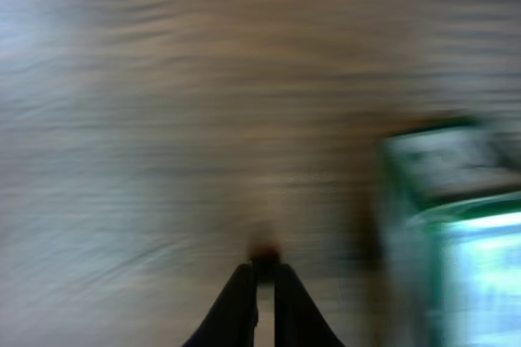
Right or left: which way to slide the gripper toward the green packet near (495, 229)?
right
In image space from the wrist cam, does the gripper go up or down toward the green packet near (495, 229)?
up
